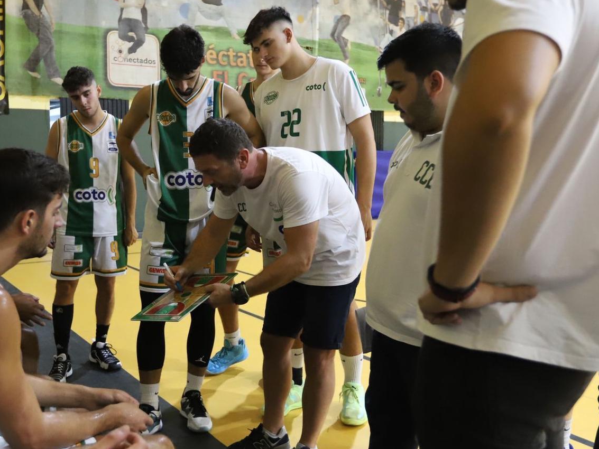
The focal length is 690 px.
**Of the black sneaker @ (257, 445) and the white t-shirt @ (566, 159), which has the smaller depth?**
the white t-shirt

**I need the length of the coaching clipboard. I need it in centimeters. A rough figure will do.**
about 39 centimetres

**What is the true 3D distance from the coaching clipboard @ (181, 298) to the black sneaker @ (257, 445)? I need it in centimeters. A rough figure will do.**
about 61 centimetres

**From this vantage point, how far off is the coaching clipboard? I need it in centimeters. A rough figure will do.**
about 243 centimetres

